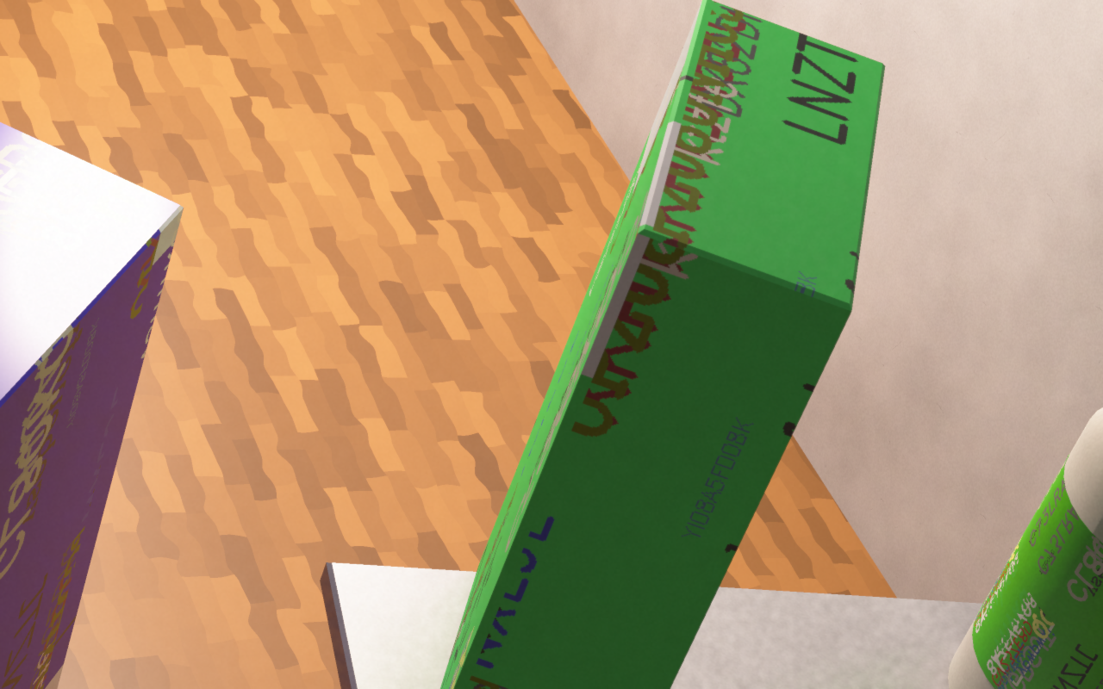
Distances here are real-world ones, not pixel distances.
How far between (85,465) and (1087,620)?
242mm

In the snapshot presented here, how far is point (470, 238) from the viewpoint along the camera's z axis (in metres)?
0.968

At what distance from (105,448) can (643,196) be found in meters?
0.227

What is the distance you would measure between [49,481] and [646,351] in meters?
0.206

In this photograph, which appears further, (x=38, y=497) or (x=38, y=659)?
(x=38, y=659)

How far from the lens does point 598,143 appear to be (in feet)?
3.447

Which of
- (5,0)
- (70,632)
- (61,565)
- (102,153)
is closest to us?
(61,565)

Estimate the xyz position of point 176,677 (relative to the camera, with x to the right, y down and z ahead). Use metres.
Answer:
(-0.113, 0.101, 0.744)

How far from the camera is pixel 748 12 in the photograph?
952mm

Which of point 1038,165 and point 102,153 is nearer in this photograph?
point 1038,165

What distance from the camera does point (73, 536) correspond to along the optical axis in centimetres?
62.4

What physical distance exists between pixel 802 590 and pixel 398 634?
33.9 cm

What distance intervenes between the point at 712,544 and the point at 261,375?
441mm

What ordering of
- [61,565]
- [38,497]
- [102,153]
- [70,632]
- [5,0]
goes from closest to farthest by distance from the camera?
[38,497] → [61,565] → [70,632] → [102,153] → [5,0]

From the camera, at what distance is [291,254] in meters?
0.925

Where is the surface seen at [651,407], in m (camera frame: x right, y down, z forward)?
(0.018, 0.011, 0.429)

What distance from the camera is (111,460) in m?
0.627

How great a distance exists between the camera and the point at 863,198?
1.439 ft

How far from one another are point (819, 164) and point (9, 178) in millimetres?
216

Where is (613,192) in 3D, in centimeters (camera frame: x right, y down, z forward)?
(2.6, -6.3, 102.5)

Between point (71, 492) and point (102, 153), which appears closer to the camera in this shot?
point (71, 492)

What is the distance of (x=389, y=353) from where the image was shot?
0.897 m

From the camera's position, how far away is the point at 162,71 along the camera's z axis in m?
0.993
